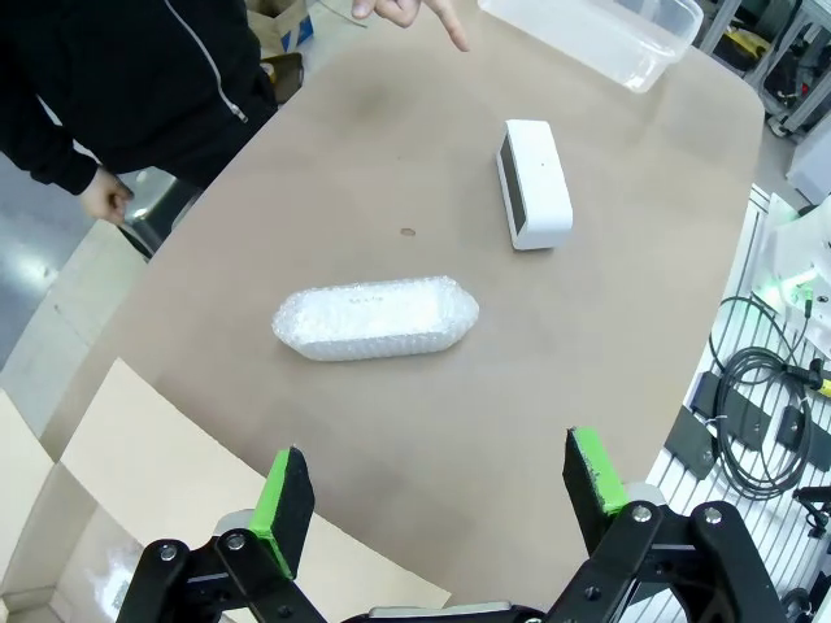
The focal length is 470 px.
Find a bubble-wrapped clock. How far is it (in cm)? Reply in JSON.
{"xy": [377, 319], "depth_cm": 39.5}
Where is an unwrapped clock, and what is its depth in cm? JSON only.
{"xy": [535, 182], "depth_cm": 44.2}
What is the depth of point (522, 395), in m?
0.455
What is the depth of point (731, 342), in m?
0.612
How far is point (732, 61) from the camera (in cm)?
158.7
